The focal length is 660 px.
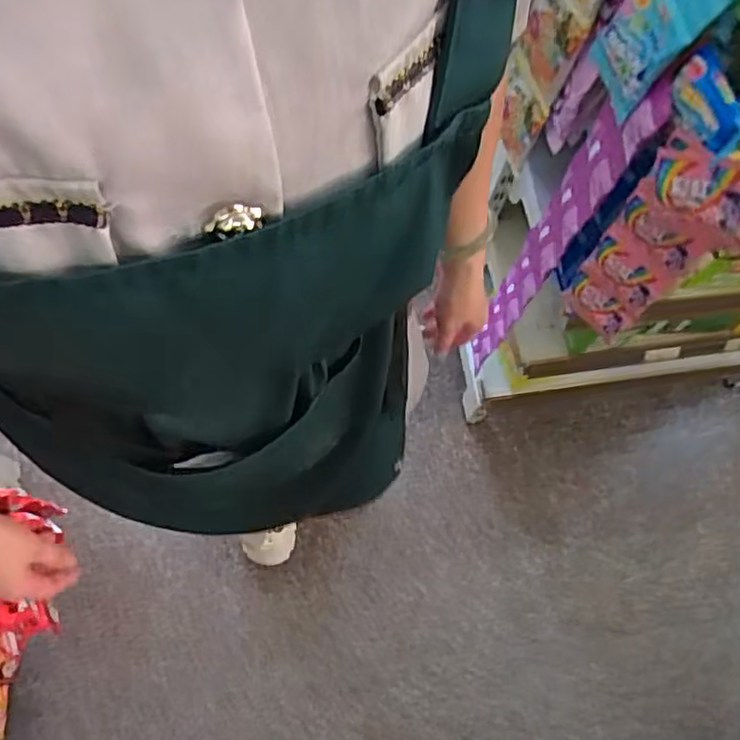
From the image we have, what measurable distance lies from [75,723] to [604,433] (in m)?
1.303

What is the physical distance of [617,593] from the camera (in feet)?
4.519

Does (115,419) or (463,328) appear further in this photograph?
(463,328)

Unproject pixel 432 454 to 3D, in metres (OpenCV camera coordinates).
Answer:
(0.138, 0.195, 1.483)

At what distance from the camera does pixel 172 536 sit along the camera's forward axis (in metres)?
1.335

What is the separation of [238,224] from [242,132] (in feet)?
0.091

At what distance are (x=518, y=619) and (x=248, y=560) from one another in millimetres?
577

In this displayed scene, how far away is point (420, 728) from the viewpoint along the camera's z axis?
1250 millimetres

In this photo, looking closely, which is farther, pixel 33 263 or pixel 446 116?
pixel 446 116

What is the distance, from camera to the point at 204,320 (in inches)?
9.69

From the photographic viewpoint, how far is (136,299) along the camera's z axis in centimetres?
21.7

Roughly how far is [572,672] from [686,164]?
1.049 metres

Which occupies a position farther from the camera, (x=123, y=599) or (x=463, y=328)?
(x=123, y=599)

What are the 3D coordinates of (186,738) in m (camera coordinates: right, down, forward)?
(-0.361, 0.724, 1.208)

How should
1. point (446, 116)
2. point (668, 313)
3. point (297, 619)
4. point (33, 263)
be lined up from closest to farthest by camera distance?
point (33, 263) < point (446, 116) < point (668, 313) < point (297, 619)

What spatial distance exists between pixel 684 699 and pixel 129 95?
1.532m

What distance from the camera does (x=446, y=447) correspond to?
4.905 feet

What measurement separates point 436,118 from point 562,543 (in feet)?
4.357

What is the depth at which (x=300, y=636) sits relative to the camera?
1.287 meters

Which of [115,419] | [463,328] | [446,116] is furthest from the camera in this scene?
[463,328]

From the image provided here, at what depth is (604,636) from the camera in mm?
1342

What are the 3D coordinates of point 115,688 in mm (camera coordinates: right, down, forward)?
(-514, 644, 1244)

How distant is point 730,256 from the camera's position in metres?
0.974
